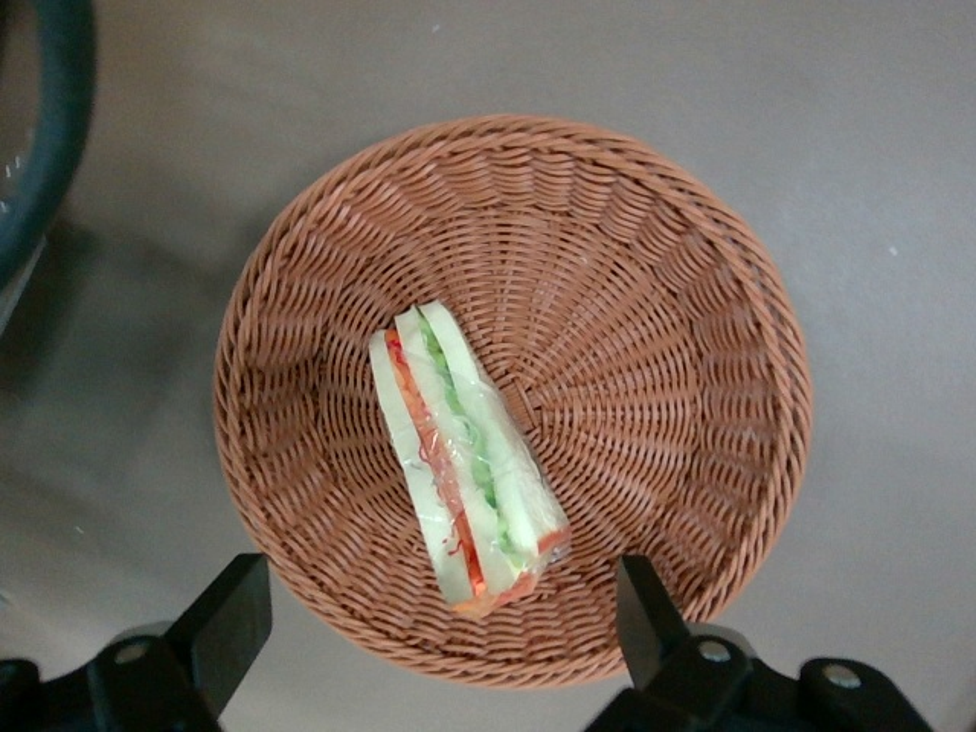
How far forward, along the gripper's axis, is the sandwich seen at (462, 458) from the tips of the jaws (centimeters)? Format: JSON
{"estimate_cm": 9.0}
